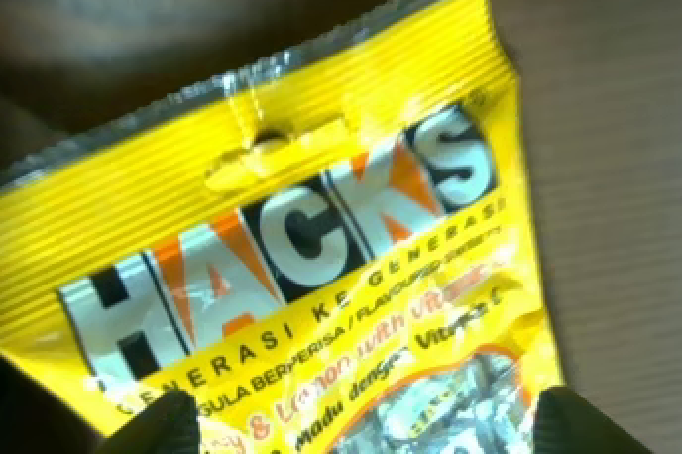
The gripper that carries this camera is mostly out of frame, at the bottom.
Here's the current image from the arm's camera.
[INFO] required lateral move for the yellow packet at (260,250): Left.
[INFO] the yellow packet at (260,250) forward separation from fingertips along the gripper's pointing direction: 4 cm.
